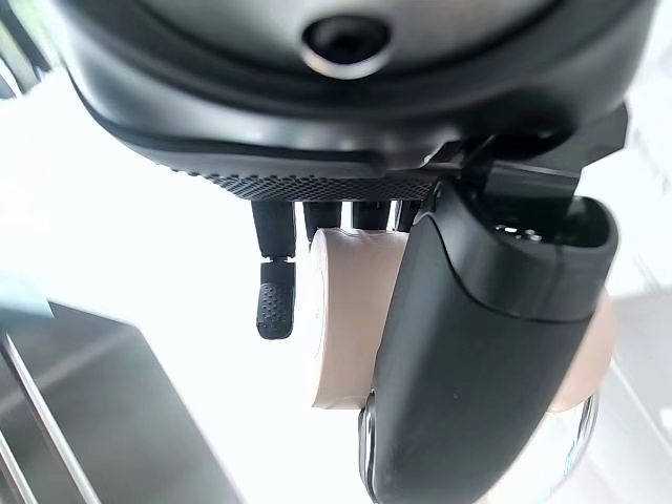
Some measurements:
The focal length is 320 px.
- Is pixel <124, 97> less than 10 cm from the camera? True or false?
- True
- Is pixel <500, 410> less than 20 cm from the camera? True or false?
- True
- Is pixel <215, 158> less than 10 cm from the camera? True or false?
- True
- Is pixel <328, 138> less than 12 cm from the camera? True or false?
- True
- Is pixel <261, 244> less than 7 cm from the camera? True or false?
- False
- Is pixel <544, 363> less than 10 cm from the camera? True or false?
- True
